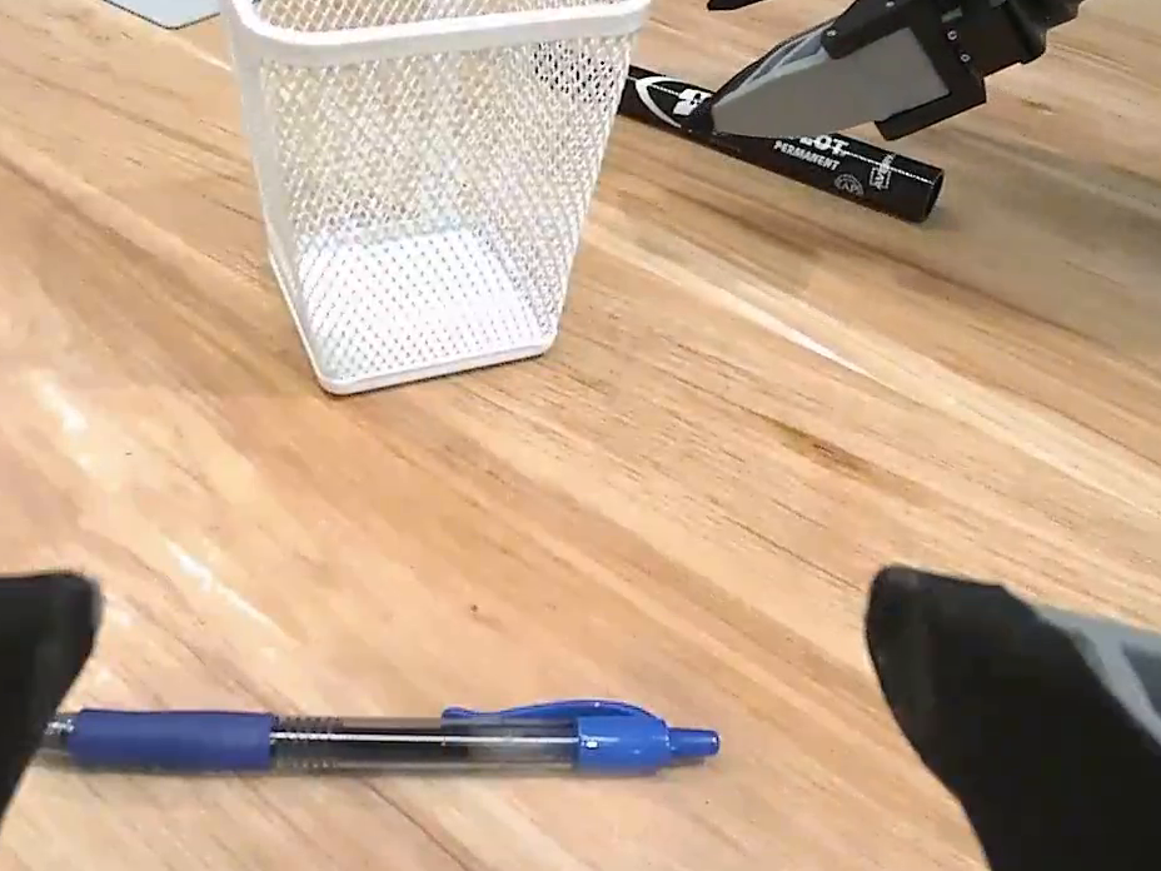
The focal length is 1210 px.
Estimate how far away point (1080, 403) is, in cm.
34.2
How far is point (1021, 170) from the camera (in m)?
0.456
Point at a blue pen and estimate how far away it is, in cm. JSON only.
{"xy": [594, 736], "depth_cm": 23.4}
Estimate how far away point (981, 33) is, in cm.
32.9
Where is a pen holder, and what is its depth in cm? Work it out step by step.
Position in the image: (428, 46)
Edges: (251, 156), (623, 74)
Span in pixels = sqrt((623 - 251)**2 + (156 - 74)**2) = 381 px
True span ~ 8.8 cm
Distance from the camera = focal length * true span / span in pixels = 1210 * 8.8 / 381 = 27.9 cm
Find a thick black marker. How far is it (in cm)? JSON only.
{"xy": [851, 167], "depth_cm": 42.3}
